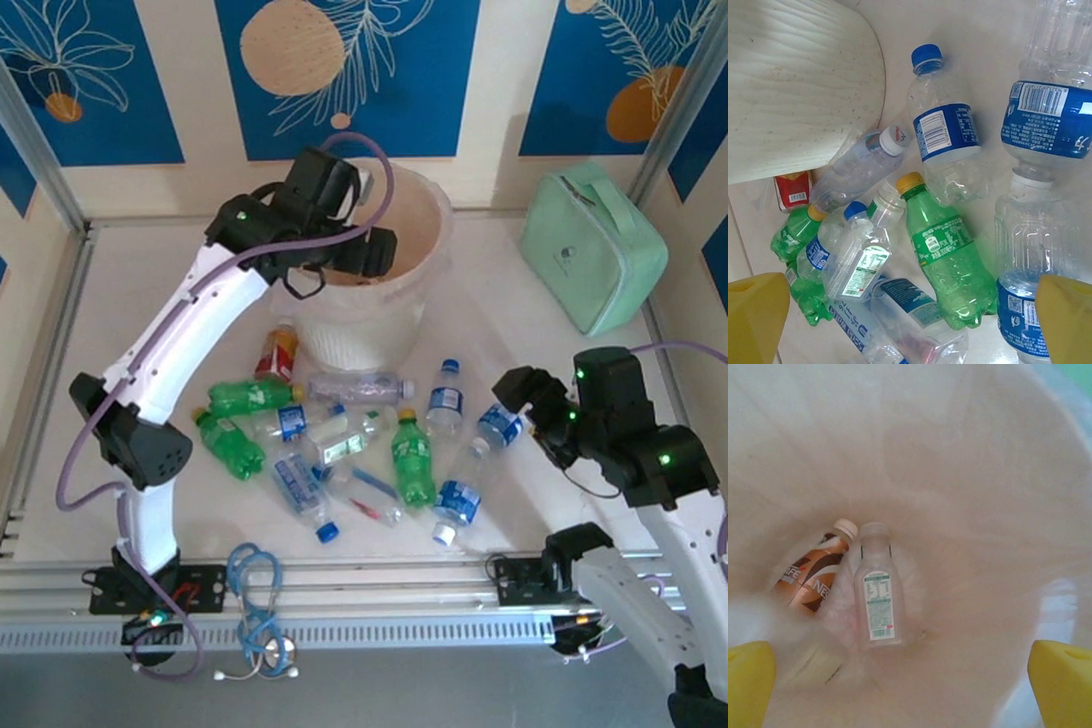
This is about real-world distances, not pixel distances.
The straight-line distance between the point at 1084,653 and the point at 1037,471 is 0.122 meters.
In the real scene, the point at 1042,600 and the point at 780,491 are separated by 0.242 meters, point to point.
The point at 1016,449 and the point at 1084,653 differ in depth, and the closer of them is the point at 1084,653.
